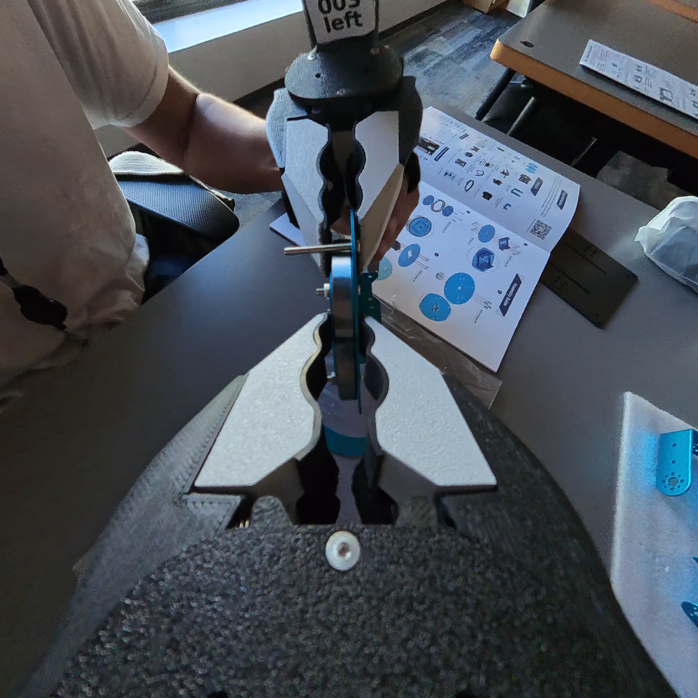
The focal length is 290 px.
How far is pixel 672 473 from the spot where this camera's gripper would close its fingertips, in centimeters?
31.9

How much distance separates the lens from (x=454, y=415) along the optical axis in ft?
0.264

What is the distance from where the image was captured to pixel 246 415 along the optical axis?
0.264 feet

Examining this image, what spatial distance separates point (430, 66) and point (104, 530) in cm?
340.1

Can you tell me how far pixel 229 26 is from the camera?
1.450 metres

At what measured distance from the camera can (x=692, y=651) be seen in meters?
0.204

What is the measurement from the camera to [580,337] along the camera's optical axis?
1.074ft

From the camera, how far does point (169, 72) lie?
314 millimetres

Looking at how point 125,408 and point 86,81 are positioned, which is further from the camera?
point 86,81

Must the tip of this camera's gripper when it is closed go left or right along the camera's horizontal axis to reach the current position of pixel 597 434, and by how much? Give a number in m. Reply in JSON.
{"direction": "right", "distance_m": 0.234}

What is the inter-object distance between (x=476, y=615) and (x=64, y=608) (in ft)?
0.808

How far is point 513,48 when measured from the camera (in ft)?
2.314

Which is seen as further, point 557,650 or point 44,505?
point 44,505

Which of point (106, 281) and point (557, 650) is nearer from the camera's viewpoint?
point (557, 650)

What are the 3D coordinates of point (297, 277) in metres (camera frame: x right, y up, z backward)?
(-0.053, 0.073, -0.302)

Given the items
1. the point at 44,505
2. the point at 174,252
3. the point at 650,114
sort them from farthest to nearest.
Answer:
the point at 650,114
the point at 174,252
the point at 44,505

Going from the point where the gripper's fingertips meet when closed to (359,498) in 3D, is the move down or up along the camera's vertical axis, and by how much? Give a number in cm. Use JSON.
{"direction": "down", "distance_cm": 12.7}

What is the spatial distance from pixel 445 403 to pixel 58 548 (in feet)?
0.820

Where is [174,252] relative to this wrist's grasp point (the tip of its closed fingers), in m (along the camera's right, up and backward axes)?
(-0.298, 0.150, -0.350)

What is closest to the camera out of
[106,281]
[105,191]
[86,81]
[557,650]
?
[557,650]

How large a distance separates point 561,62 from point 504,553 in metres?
1.101

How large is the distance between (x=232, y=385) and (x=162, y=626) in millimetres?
58

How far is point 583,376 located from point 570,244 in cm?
20.3

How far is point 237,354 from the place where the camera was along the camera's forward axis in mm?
254

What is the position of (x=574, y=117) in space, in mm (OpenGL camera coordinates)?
(576, 589, -746)

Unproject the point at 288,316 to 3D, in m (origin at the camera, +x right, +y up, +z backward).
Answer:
(-0.057, 0.031, -0.280)

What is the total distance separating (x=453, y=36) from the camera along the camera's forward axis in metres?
2.791
